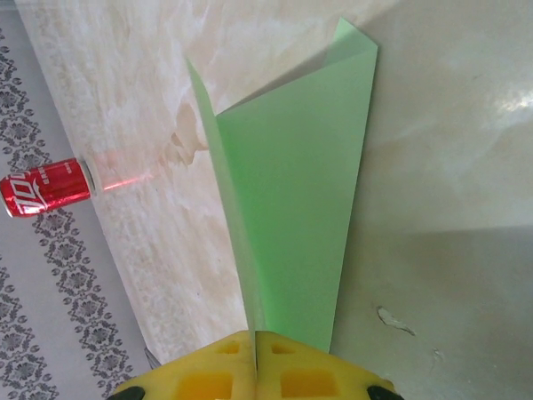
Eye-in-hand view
* **forward reach from the fingertips to the light green paper plane at pixel x=296, y=196 (centimeters):** 3.3
* **the light green paper plane at pixel x=296, y=196 L/R of the jaws:** right
